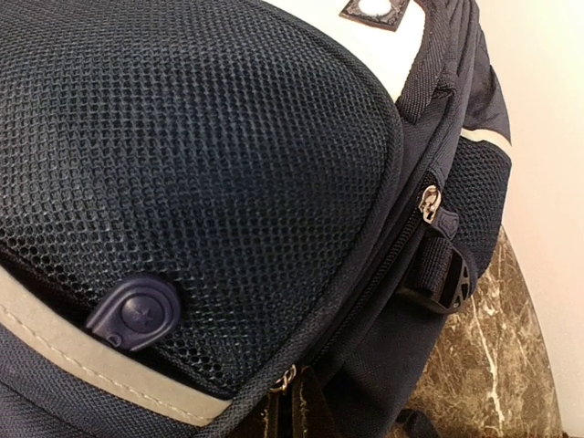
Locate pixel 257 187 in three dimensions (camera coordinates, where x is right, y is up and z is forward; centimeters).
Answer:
(-0.5, 0.6, 6.1)

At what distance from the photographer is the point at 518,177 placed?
32.2 centimetres

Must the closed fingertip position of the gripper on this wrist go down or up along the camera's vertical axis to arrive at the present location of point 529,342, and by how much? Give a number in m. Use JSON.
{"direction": "down", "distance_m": 0.113}

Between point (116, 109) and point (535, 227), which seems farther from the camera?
point (535, 227)

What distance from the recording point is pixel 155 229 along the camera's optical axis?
0.054 m

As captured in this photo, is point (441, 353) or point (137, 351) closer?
point (137, 351)

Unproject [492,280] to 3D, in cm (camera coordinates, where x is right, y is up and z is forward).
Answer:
(24.2, -7.1, 30.3)

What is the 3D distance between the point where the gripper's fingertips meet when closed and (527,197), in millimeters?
397

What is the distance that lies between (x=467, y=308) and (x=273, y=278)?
0.297 m

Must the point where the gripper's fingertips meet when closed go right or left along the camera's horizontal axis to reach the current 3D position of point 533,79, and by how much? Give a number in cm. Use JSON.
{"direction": "right", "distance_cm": 29.0}

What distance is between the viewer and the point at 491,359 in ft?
0.890

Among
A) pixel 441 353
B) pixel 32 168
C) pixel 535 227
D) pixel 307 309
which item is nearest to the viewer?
pixel 32 168

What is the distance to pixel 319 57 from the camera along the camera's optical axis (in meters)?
0.073

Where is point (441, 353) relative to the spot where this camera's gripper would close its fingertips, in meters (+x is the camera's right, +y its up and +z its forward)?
(0.147, -0.073, 0.155)

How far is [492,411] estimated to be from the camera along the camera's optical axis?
9.95 inches

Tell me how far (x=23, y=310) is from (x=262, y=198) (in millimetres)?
54

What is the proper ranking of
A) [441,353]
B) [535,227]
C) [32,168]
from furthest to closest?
[535,227] > [441,353] > [32,168]

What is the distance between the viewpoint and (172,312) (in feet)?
0.176

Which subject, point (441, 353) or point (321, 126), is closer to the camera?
point (321, 126)

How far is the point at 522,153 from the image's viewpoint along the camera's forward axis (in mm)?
307

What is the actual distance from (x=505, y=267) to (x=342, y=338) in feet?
1.162

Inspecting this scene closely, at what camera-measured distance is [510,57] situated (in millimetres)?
269

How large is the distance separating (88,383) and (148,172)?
4.6cm

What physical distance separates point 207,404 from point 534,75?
0.419m

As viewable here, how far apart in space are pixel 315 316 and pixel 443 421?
27.7 cm

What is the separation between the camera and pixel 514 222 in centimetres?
34.7

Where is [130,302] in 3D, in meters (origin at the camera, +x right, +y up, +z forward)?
(-0.027, -0.015, 0.050)
